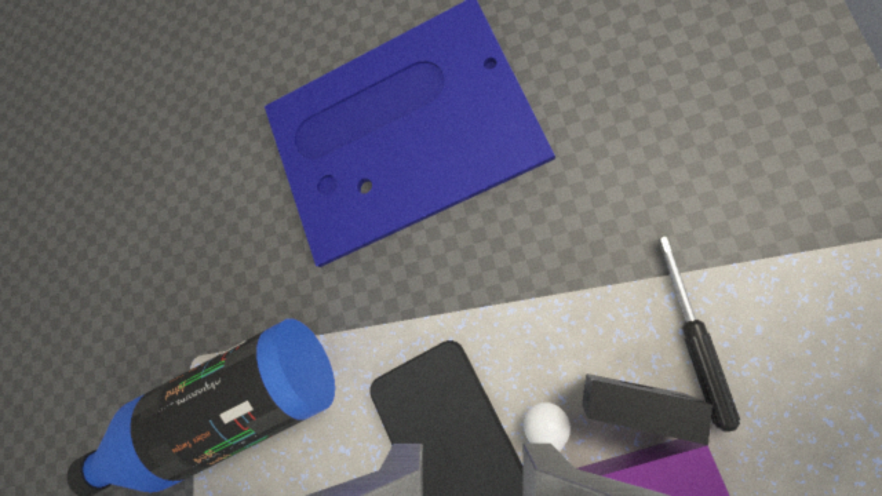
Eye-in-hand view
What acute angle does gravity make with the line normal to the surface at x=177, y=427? roughly 9°
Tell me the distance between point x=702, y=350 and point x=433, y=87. roughly 10.8 inches
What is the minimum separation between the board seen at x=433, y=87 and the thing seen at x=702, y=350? roughly 3.7 inches
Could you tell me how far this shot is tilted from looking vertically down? roughly 17°
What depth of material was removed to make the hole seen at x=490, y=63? roughly 0.3 inches
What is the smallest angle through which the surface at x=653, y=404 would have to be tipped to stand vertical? roughly 90°
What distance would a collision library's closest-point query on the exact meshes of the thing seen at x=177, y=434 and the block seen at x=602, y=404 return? roughly 6.8 inches
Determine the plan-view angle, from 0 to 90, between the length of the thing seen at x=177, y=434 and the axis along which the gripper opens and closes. roughly 25°
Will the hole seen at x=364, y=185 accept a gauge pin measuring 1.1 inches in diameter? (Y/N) N
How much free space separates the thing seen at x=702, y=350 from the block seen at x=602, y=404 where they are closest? roughly 0.4 inches
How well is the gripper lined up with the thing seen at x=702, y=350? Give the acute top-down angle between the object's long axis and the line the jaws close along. roughly 77°
